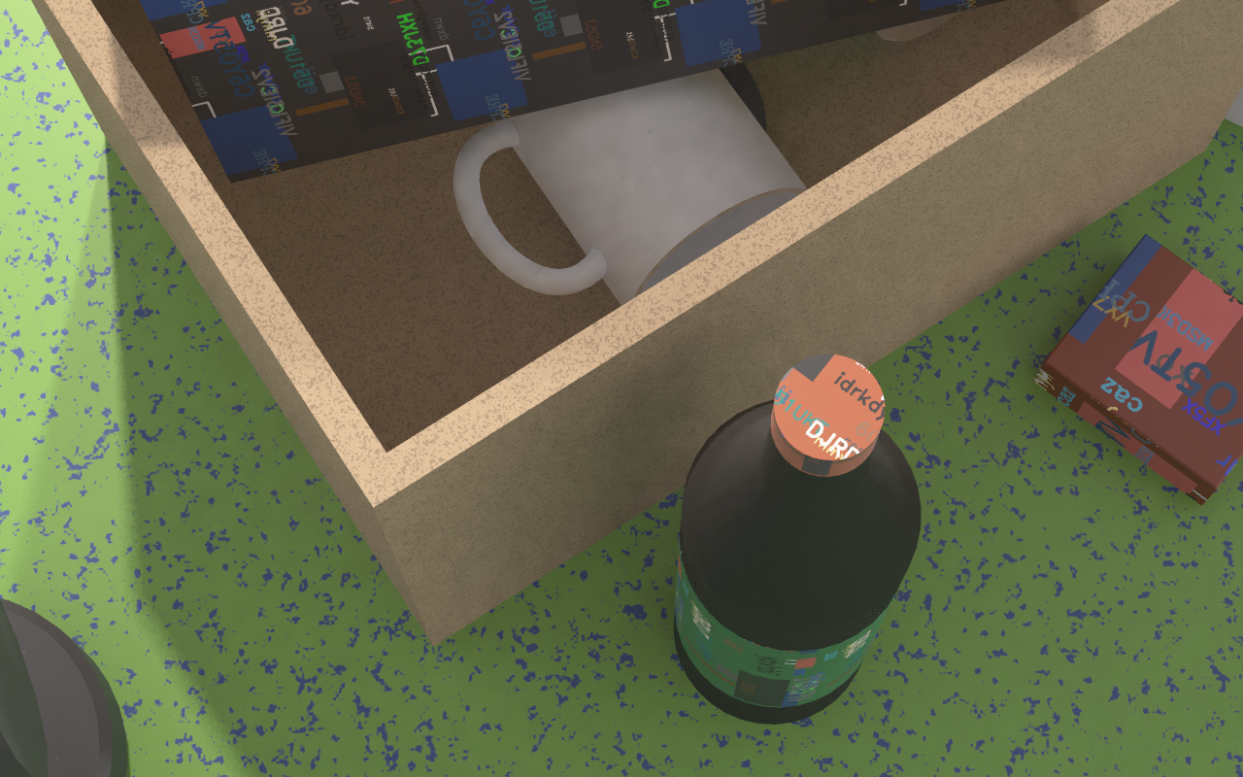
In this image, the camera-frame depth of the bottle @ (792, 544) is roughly 704 mm.
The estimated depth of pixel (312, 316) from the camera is 961 mm.
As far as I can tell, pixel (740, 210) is 928 mm from the camera.
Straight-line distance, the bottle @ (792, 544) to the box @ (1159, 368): 281 mm.
